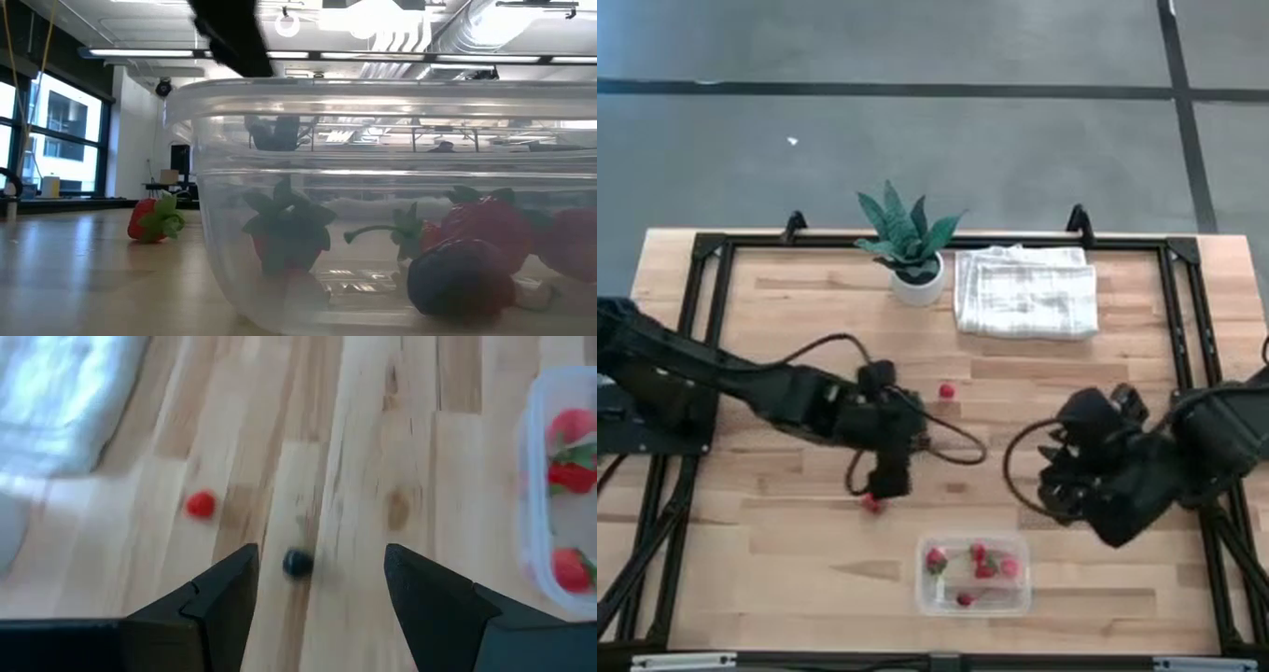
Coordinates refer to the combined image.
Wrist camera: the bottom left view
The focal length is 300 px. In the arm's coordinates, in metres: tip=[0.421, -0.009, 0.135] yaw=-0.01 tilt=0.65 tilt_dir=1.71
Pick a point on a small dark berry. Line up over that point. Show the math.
Small dark berry: at (298, 563)
Where the gripper would land: (333, 581)
Offset right in the image ~ -0.027 m
Offset up in the image ~ 0.013 m
Image right, in the arm's axes = (cos(yaw), sin(yaw)) = (cos(-0.01), sin(-0.01)) = (1.000, -0.010)
Image up, in the arm's axes = (-sin(yaw), cos(yaw)) = (0.010, 1.000)
Move = offset right * image right + offset up * image up = -0.027 * (1.000, -0.010) + 0.013 * (0.010, 1.000) = (-0.027, 0.013) m
Goal = tip + move = (0.421, -0.009) + (-0.027, 0.013) = (0.394, 0.004) m
Length of the move = sqrt((-0.027)**2 + 0.013**2) = 0.030 m
Lined up before moving (within 0.02 m)? 0.030 >= 0.02, so no
